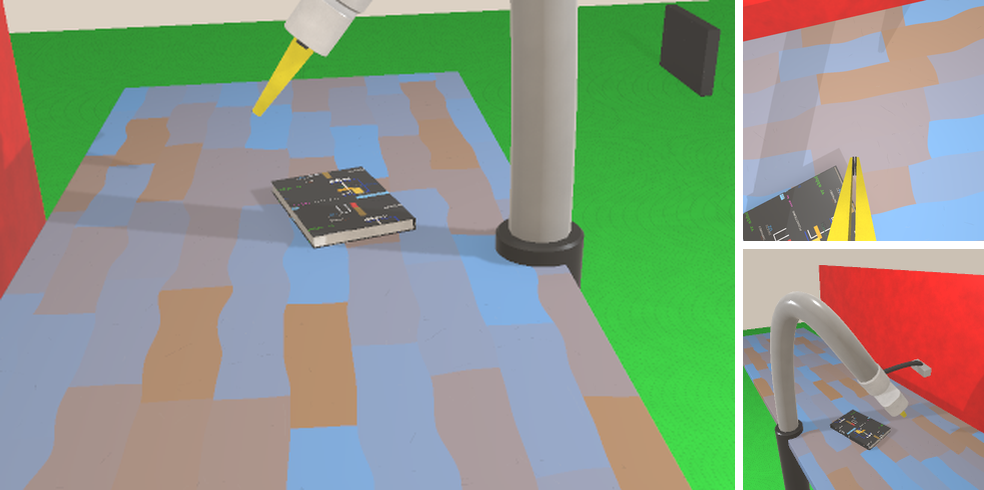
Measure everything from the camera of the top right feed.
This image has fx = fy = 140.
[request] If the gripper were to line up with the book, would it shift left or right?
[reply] left
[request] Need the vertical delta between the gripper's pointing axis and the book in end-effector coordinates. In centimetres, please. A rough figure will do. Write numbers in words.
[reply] down: twelve centimetres
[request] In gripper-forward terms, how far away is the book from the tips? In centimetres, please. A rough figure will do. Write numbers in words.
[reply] one centimetre
